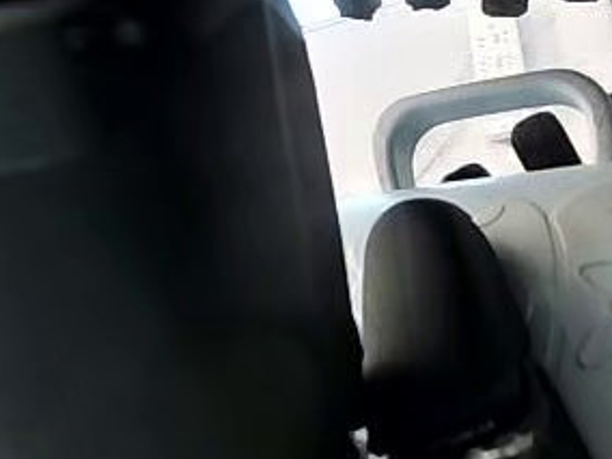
**Question:** How much distance separates the camera from the spot at pixel (604, 451)?
**Answer:** 3.4 inches

**Question:** Where along the depth axis is the spot at pixel (434, 302), counting from the camera?
**Answer:** 3.5 inches

**Question:** Is the spot at pixel (57, 216) or the spot at pixel (574, 455) the nearer one?
**Answer:** the spot at pixel (57, 216)

